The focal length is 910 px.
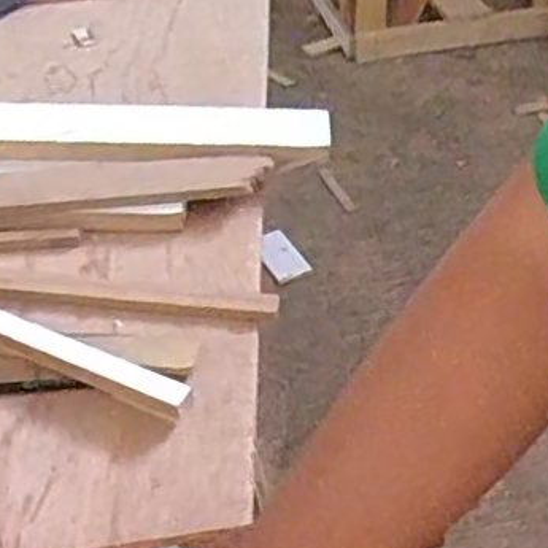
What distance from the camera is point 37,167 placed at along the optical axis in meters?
0.72

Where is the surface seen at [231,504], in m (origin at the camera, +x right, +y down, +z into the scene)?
(-0.026, 0.137, 0.534)

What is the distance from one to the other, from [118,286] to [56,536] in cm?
20.2

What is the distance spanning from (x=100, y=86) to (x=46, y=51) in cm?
7.8

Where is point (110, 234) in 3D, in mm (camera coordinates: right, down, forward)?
(-124, -29, 700)

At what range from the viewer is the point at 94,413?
0.58 meters

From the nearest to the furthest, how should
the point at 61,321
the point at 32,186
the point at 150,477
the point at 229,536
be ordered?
1. the point at 229,536
2. the point at 150,477
3. the point at 61,321
4. the point at 32,186

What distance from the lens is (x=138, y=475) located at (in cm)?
54.6

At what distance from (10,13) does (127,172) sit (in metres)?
0.33

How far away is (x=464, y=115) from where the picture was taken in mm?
2171

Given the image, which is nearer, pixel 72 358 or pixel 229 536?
pixel 229 536

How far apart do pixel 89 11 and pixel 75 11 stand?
14 millimetres

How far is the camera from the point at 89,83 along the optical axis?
0.87 m

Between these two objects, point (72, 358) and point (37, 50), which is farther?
point (37, 50)

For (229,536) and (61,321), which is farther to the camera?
(61,321)

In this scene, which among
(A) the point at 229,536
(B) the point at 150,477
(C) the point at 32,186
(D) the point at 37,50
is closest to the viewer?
(A) the point at 229,536

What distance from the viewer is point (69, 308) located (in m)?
0.64

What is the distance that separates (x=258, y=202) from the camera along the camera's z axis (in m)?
0.71

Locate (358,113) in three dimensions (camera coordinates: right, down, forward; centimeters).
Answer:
(20.1, -37.8, 218.3)

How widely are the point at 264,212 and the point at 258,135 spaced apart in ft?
0.24

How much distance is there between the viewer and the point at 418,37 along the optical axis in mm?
2348

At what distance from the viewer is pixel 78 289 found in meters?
0.66

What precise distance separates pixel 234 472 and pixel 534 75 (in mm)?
1911
